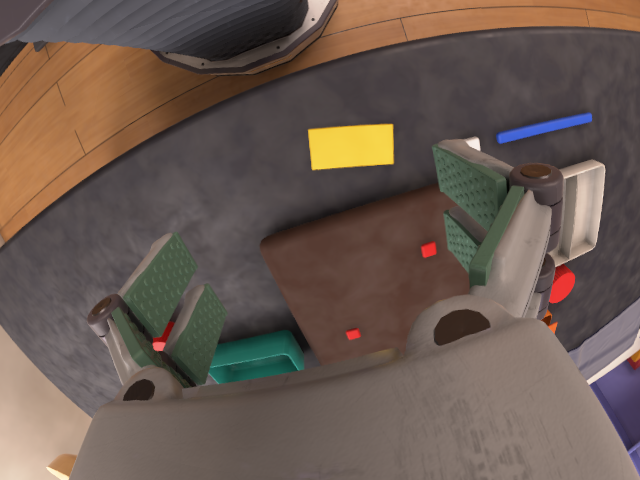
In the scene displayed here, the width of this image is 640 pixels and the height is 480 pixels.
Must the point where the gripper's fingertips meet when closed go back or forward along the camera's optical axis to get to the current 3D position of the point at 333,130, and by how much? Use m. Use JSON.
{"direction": "forward", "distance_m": 0.171}

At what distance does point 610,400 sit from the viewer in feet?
2.551

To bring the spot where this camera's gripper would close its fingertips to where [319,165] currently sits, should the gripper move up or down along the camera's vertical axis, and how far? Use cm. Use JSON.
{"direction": "up", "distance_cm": 7.9}

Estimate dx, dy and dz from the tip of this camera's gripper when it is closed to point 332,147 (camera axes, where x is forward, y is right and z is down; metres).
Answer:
(0.180, 0.015, -0.097)

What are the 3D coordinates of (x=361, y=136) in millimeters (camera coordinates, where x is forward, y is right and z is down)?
(304, 44, -109)

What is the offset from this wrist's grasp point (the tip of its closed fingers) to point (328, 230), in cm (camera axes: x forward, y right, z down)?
(20.0, 1.1, -1.0)

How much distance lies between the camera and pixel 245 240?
363 millimetres

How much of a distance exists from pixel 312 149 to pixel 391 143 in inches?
3.34

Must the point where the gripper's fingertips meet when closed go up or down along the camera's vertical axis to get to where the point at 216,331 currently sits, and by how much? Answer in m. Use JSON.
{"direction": "down", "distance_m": 0.042}

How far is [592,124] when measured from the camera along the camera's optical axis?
28.9 cm

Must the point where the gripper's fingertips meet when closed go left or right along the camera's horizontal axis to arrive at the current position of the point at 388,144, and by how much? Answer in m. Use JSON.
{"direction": "right", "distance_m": 0.075}

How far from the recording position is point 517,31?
242mm

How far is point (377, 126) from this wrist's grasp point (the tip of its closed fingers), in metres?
0.216

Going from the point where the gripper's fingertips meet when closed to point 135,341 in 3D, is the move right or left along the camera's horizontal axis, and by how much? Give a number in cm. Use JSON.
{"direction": "left", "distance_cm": 4.3}

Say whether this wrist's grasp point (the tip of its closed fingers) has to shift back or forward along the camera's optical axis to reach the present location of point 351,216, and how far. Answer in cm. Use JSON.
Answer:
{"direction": "forward", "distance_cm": 19.8}

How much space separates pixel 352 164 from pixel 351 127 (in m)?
0.041

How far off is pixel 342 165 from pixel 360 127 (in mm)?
46

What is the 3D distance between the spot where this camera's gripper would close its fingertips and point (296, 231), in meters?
0.208

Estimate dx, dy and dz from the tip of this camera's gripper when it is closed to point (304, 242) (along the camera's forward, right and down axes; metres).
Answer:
(0.205, -0.015, 0.003)

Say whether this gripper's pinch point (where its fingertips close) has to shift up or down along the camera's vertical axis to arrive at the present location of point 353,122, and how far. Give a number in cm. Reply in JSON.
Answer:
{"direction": "up", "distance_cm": 12.2}
